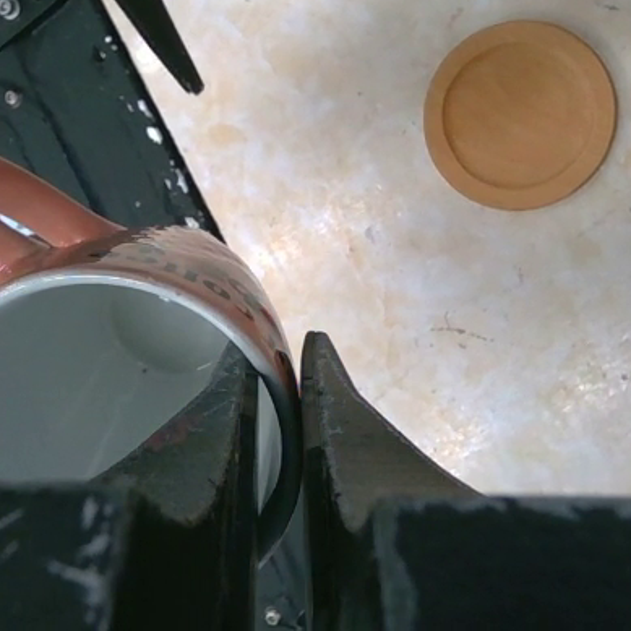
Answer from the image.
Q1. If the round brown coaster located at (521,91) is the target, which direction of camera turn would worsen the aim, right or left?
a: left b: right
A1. a

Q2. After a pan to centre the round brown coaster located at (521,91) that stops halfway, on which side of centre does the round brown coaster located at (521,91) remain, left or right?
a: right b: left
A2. a

